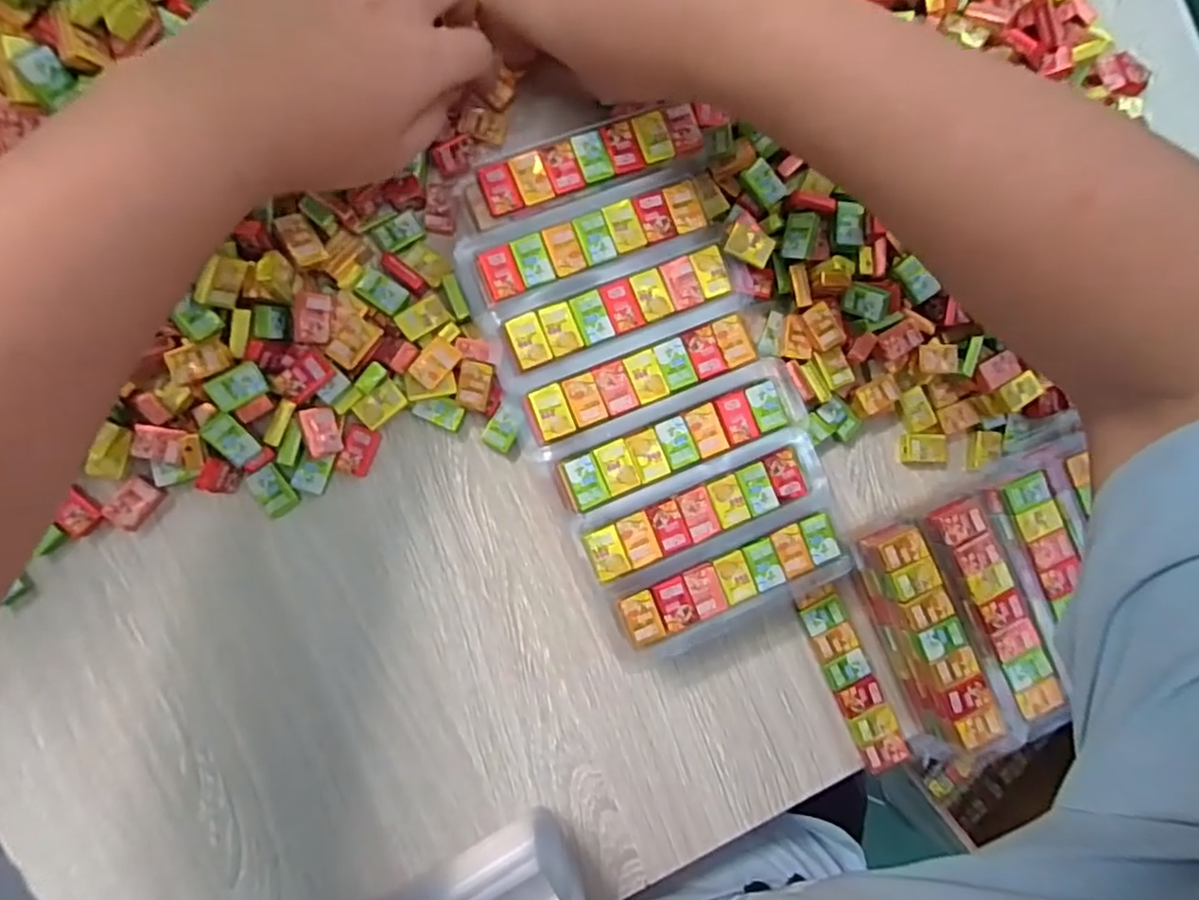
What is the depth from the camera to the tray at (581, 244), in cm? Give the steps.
Edge pixels: (477, 273), (711, 187)
Actual size parallel to the image plane ≈ 13.6 cm
Apparent size = sqrt((711 - 477)^2 + (273 - 187)^2) = 249 px
Focal length ≈ 640 px
Depth = focal length * actual size / apparent size = 640 * 13.6 / 249 = 35.0 cm
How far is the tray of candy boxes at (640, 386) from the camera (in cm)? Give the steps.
Edge pixels: (529, 420), (748, 329)
Actual size parallel to the image plane ≈ 13.0 cm
Apparent size = sqrt((748 - 529)^2 + (420 - 329)^2) = 237 px
Depth = focal length * actual size / apparent size = 640 * 13.0 / 237 = 35.1 cm
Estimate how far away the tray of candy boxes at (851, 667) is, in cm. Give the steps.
Edge pixels: (813, 591), (892, 766)
Actual size parallel to the image plane ≈ 11.2 cm
Apparent size = sqrt((892 - 813)^2 + (766 - 591)^2) = 192 px
Depth = focal length * actual size / apparent size = 640 * 11.2 / 192 = 37.3 cm
